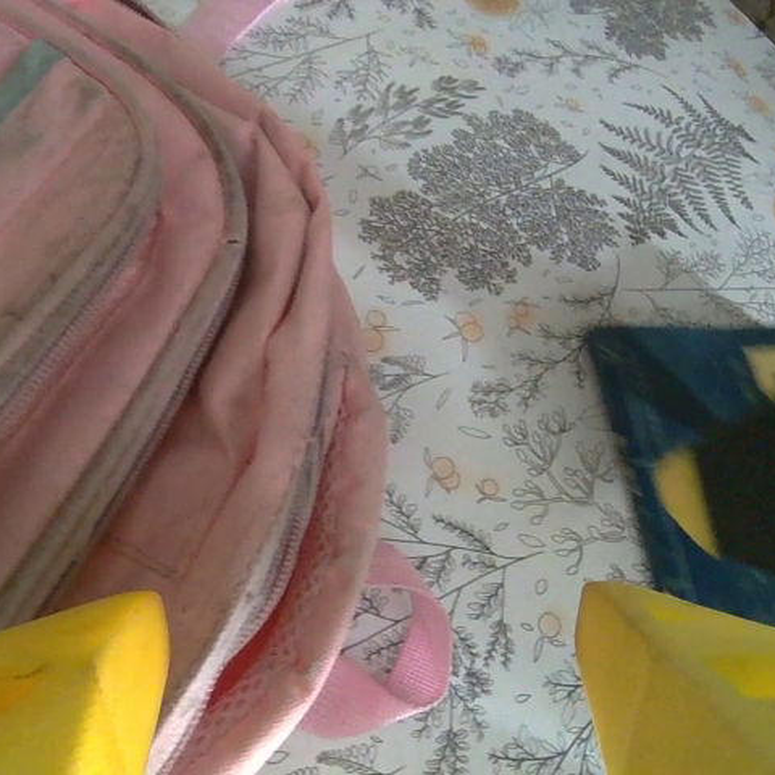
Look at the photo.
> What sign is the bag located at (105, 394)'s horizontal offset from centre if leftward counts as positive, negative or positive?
positive
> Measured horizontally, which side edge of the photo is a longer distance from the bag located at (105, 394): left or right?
right
